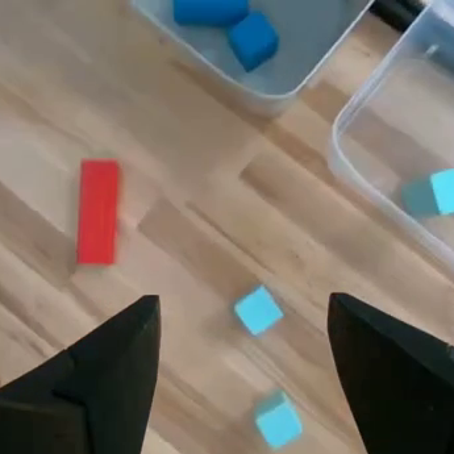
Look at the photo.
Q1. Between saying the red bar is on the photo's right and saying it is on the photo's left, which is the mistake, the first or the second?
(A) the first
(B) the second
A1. (A)

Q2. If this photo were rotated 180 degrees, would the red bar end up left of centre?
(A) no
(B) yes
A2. (A)

